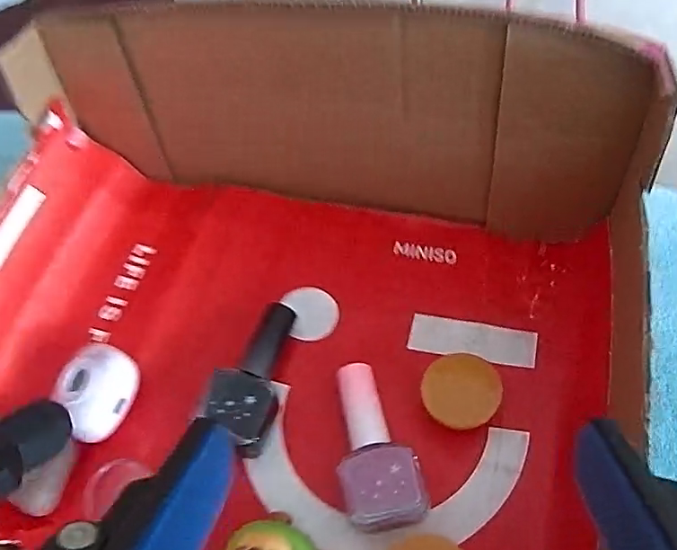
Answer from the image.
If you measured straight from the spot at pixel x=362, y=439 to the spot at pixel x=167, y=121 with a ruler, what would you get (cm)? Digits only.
22.3
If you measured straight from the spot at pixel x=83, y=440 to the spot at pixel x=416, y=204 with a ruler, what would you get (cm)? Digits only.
22.4
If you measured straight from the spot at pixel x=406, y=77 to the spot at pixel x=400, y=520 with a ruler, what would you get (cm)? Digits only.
20.0
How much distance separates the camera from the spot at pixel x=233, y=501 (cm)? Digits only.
23.5
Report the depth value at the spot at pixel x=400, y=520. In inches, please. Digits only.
8.3
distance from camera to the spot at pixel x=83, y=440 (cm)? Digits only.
24.9
